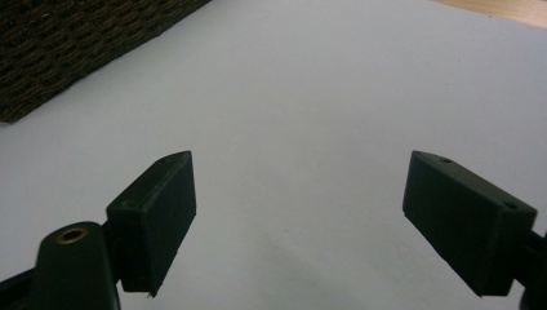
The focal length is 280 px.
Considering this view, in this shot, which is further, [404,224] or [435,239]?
[404,224]

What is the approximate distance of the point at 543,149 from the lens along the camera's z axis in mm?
210

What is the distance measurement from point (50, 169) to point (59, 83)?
0.106 metres

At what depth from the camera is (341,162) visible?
0.222 meters

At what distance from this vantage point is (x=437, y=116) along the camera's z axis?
23.7 cm

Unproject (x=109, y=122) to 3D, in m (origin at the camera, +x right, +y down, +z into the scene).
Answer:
(-0.160, -0.033, 0.273)

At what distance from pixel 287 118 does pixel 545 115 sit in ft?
0.691

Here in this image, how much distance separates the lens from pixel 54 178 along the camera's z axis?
0.242 metres

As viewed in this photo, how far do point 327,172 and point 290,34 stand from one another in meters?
0.187

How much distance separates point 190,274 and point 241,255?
0.119 ft

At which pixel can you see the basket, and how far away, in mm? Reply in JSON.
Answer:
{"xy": [70, 44], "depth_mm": 287}

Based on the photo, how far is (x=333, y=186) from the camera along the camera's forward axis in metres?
0.211

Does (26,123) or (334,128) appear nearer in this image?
(334,128)

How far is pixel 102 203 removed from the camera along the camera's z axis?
0.224m

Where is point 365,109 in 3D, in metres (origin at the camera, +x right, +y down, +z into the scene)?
(0.083, -0.042, 0.249)

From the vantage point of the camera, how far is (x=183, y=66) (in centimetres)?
30.9

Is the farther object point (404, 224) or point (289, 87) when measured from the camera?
point (289, 87)

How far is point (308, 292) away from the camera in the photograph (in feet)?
0.566
